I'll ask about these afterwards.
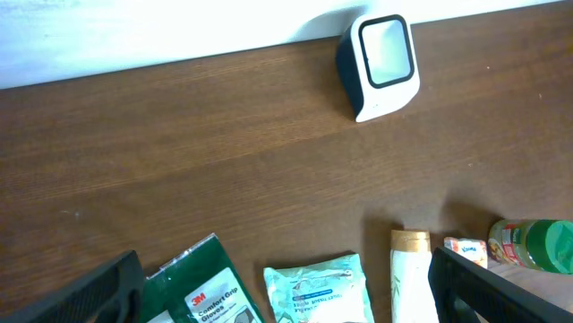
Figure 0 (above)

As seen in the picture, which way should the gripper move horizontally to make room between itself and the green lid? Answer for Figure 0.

left

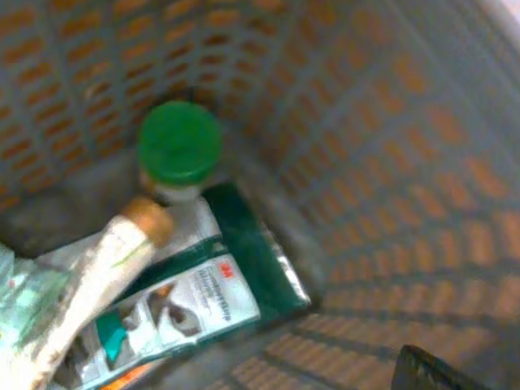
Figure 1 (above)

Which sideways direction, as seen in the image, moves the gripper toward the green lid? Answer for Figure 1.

left

